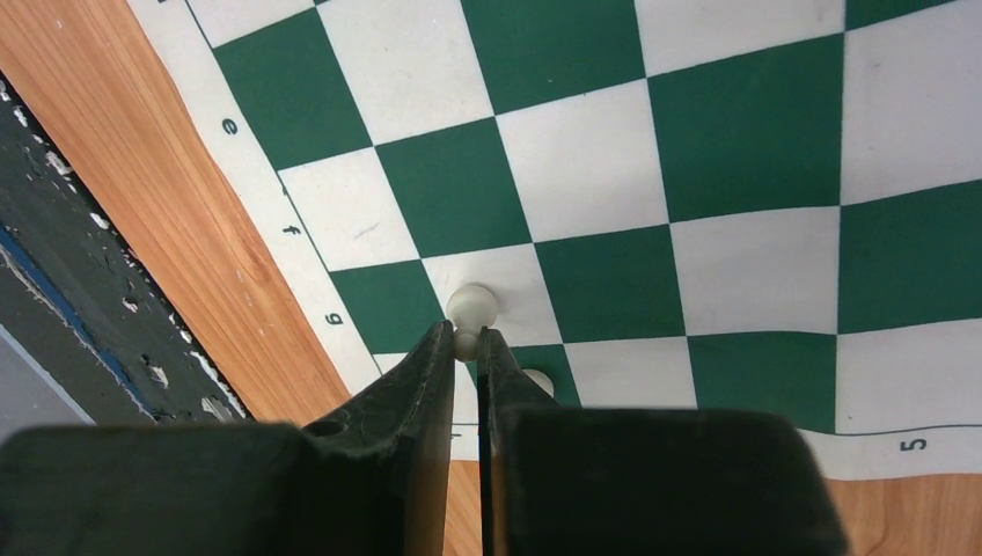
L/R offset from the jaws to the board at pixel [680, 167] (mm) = 53 to the right
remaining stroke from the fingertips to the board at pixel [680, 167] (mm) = 15
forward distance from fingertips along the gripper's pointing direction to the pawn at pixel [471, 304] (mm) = 9
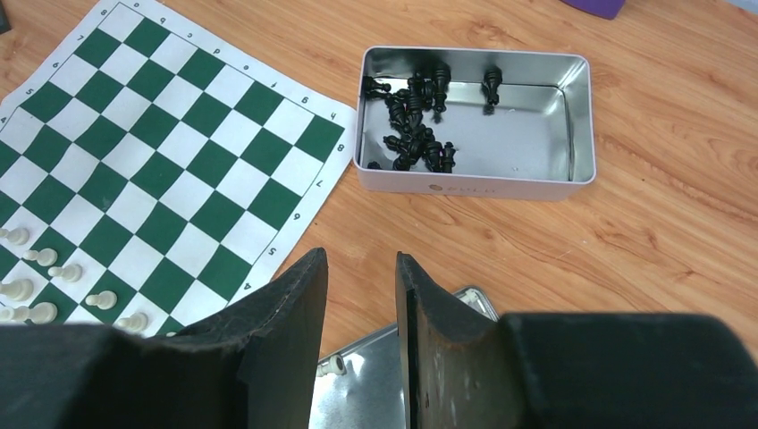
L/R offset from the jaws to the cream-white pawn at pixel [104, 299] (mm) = 228 to the left
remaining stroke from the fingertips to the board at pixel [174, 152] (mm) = 195
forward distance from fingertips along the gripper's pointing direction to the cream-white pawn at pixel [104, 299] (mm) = 69
